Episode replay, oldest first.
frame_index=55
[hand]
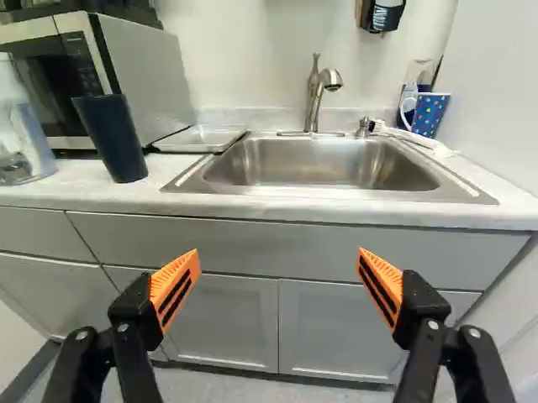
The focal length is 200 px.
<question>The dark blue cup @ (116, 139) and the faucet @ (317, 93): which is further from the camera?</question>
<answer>The faucet</answer>
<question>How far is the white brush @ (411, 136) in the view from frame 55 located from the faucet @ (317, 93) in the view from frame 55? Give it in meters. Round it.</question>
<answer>0.35 m</answer>
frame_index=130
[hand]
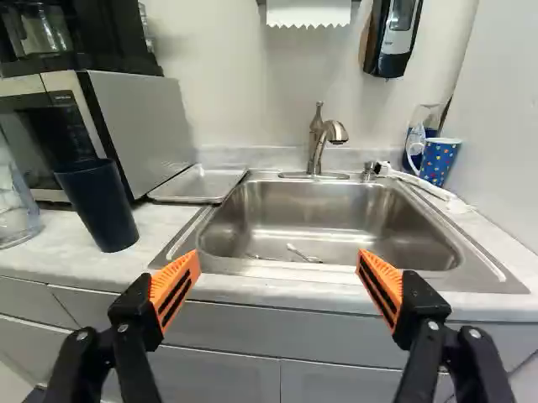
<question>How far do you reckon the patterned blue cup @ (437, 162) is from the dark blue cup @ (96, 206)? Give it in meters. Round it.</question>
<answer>0.85 m</answer>
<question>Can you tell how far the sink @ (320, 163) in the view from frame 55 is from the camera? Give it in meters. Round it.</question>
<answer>0.77 m</answer>
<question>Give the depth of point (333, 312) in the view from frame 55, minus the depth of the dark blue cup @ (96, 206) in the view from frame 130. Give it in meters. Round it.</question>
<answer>0.20 m</answer>
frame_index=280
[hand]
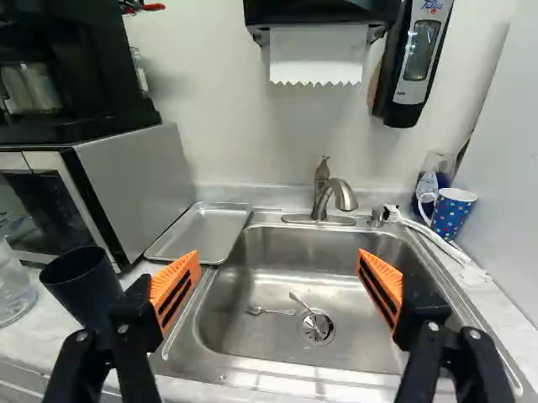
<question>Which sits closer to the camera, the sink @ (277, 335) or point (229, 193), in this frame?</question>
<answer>The sink @ (277, 335)</answer>
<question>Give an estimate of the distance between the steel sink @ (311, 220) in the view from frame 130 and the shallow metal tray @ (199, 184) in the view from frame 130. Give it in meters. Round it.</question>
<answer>0.42 m</answer>
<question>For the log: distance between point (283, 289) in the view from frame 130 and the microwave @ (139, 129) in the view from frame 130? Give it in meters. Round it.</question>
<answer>0.54 m</answer>
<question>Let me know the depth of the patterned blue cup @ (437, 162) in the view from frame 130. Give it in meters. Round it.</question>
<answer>0.60 m</answer>
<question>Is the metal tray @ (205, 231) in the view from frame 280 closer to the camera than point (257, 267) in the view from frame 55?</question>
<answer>No</answer>
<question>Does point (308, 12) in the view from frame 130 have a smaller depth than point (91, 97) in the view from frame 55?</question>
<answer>No</answer>
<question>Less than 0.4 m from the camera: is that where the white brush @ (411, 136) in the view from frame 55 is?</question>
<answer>No</answer>
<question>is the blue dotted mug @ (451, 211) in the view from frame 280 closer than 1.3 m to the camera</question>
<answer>Yes</answer>
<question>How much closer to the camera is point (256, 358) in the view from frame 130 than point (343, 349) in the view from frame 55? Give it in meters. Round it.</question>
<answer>0.25 m</answer>
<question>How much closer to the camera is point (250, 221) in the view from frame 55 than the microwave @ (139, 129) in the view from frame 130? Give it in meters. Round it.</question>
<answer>0.14 m</answer>
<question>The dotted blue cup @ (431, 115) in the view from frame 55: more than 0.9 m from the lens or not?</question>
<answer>No</answer>
